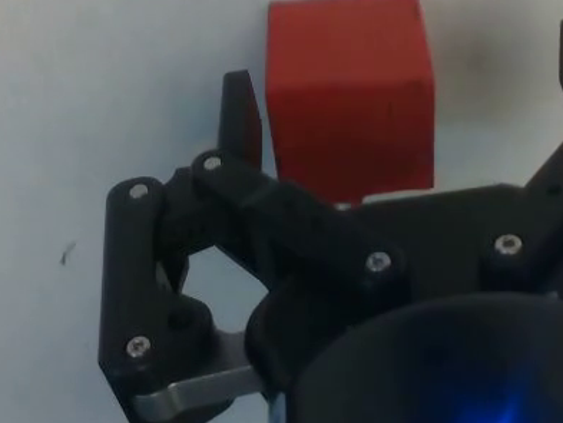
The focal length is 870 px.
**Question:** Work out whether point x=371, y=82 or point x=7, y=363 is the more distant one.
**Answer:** Point x=7, y=363

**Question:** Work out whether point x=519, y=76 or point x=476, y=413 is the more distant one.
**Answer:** Point x=519, y=76

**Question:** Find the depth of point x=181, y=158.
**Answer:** ~0.329 metres

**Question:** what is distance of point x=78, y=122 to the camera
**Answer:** ~0.318 metres

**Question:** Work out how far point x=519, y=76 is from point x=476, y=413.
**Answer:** ~0.215 metres

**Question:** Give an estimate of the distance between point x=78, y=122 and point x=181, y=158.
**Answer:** ~0.040 metres

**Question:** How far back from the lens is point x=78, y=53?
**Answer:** ~0.296 metres

